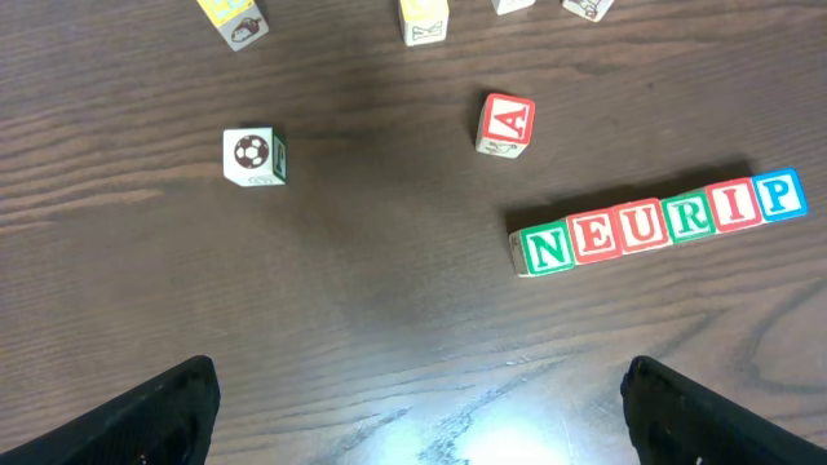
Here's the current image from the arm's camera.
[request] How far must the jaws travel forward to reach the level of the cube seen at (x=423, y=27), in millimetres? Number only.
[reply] 238
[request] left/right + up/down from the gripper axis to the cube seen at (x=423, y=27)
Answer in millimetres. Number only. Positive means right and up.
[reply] [5, 73]
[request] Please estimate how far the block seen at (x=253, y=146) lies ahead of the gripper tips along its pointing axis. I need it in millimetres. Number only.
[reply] 180
